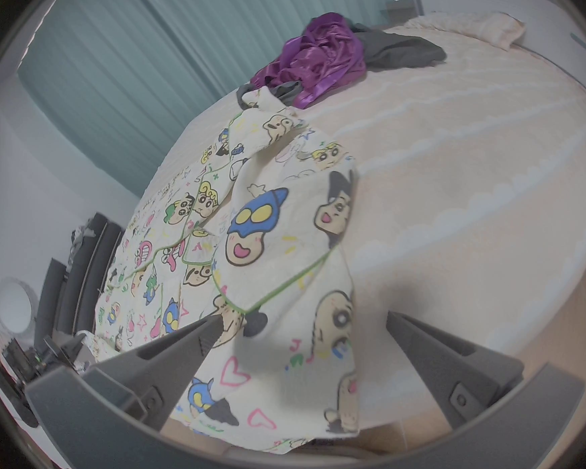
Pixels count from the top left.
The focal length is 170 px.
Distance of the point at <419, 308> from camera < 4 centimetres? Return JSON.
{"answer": false}
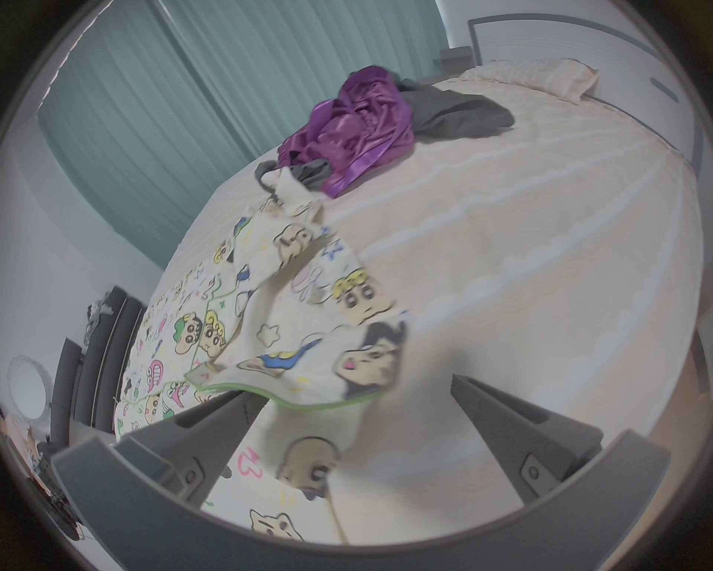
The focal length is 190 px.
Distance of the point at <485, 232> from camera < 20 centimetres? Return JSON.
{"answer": true}
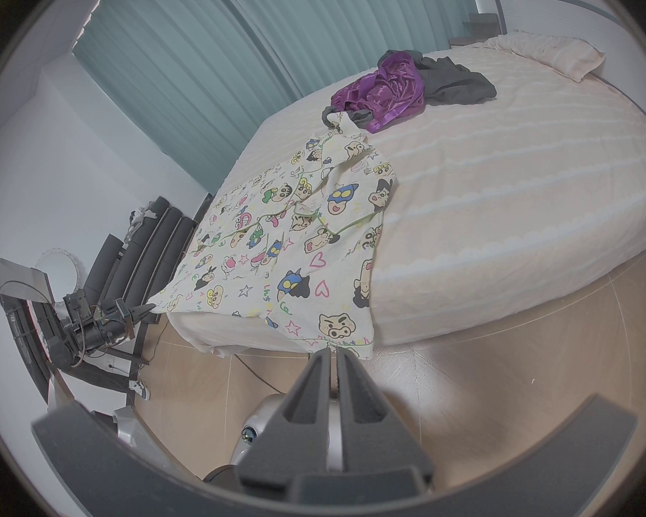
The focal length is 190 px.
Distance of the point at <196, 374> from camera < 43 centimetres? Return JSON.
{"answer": false}
